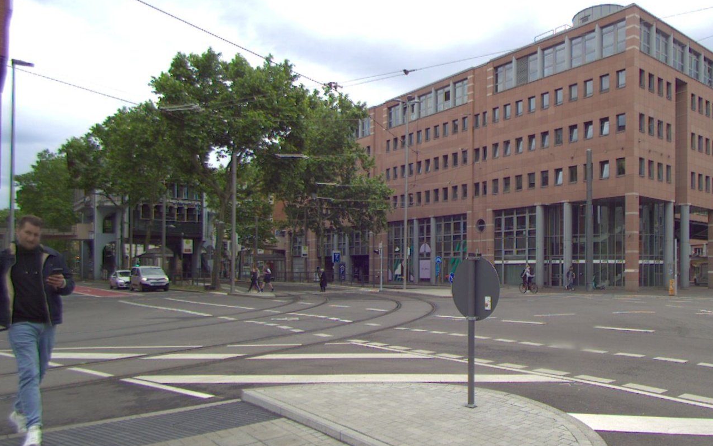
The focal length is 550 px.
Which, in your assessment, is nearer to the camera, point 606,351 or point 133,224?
point 606,351

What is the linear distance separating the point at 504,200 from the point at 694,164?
16.3 metres

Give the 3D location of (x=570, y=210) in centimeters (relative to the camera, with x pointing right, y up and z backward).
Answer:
(1954, 114, -4816)

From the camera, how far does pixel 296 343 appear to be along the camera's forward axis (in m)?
10.1

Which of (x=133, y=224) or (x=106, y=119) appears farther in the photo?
(x=133, y=224)

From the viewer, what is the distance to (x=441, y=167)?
55318 millimetres

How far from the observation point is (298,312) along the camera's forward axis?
56.3 ft

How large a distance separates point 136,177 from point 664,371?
2057 inches

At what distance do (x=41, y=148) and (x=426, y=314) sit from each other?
279ft

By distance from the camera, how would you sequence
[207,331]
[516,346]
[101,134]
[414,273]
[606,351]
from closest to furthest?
1. [606,351]
2. [516,346]
3. [207,331]
4. [414,273]
5. [101,134]

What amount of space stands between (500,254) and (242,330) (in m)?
39.2

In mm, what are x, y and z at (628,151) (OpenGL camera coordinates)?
(19750, 5038, -38079)

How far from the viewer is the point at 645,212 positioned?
41.9m

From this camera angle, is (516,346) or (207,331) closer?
(516,346)

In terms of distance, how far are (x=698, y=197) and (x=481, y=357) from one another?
4508 cm

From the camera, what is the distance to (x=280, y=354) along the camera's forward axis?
28.8ft

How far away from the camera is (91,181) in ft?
193

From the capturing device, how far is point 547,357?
8054 mm

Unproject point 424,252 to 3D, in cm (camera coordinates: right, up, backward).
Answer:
(727, -300, -5717)

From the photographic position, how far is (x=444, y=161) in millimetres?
54634

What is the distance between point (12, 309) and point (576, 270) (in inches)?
1874

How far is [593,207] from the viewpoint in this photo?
45.9 m

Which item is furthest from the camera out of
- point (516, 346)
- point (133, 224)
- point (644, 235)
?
point (133, 224)
